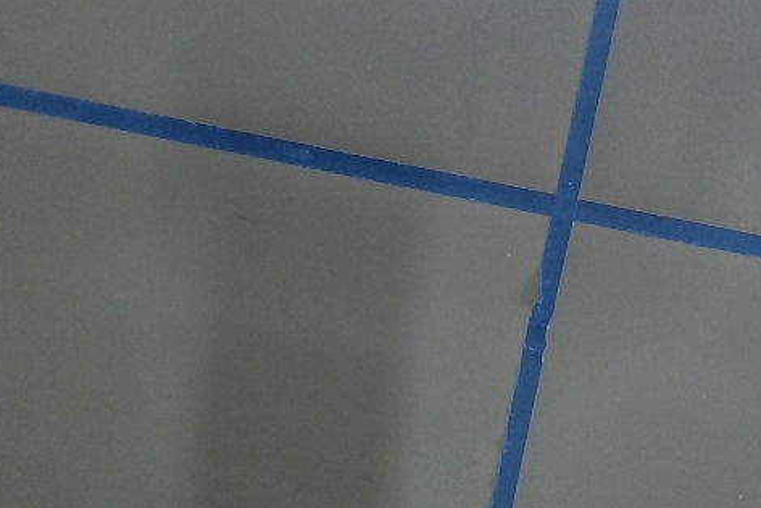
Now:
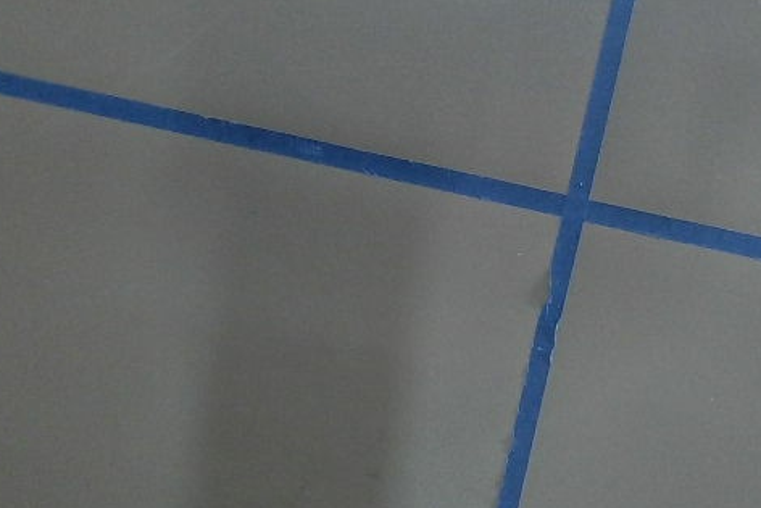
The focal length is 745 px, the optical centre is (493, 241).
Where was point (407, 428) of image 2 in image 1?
[399, 430]
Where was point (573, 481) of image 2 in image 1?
[566, 480]
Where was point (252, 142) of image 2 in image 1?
[240, 147]
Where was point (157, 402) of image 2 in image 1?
[149, 408]
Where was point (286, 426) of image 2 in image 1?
[279, 430]
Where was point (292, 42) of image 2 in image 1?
[278, 46]
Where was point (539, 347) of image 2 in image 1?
[530, 347]
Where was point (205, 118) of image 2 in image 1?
[192, 124]
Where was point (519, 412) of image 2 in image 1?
[512, 412]
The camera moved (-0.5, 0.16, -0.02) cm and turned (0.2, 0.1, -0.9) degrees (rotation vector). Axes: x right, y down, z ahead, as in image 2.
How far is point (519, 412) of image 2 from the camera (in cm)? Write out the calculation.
In image 1: (512, 412)
Lens distortion: small
With the camera's turn undone = (512, 412) rotated by (-0.2, -0.1, 0.9) degrees = (508, 415)
Shift in x = 508 - 519 = -11 px
Pixels from centre = 508 - 493 = 15 px
Depth = (focal length * move right - pixels from centre * move ahead) / shift = (745 * (-0.5) - 15 * (-0.02)) / (-11) = (-372.5 - (-0.3)) / (-11) = -372.2 / (-11) = 33.8 cm
